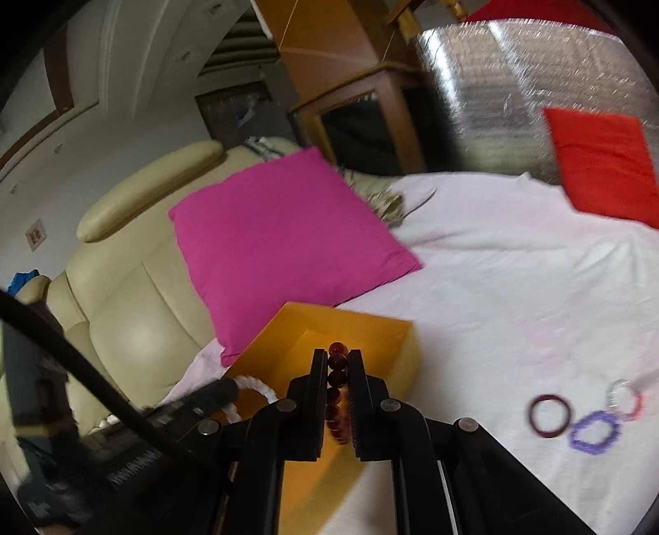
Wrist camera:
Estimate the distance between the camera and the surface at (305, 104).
approx. 0.771 m
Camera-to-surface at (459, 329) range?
approx. 0.286 m
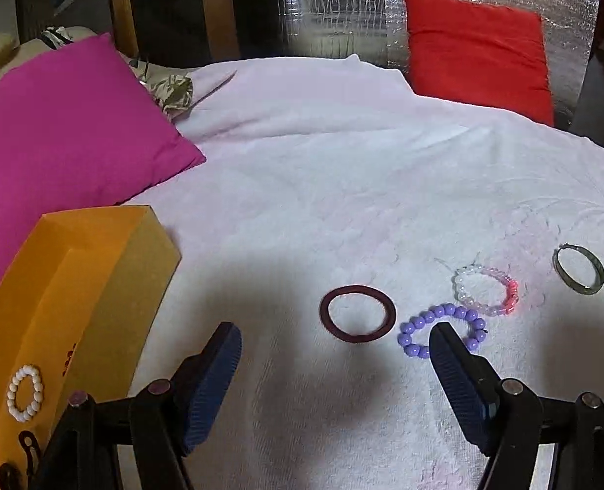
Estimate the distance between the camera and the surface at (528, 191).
approx. 0.283 m
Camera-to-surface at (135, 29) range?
approx. 0.653 m
